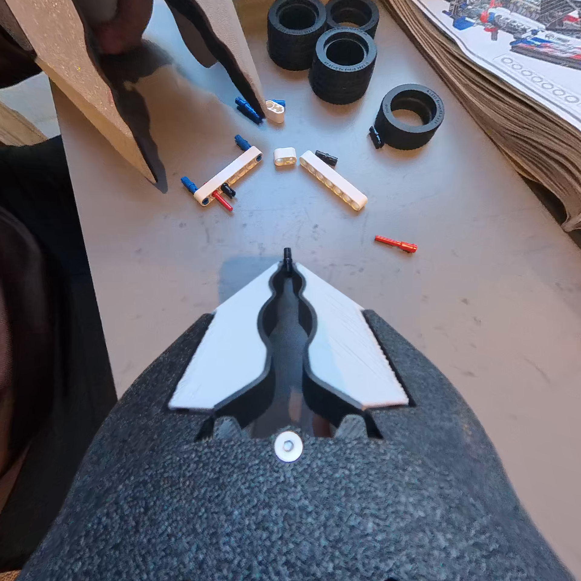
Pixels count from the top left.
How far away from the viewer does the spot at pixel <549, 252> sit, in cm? 15.5 cm
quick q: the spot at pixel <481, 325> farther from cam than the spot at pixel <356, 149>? no
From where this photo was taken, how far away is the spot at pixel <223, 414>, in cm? 6.3 cm
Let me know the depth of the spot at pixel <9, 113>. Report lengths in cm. 61.9 cm
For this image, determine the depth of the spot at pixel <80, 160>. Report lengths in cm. 17.3 cm
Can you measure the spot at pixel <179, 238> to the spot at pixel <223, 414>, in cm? 13.0 cm
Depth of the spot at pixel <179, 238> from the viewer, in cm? 16.0 cm
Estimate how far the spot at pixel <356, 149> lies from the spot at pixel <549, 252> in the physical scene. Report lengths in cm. 14.2 cm
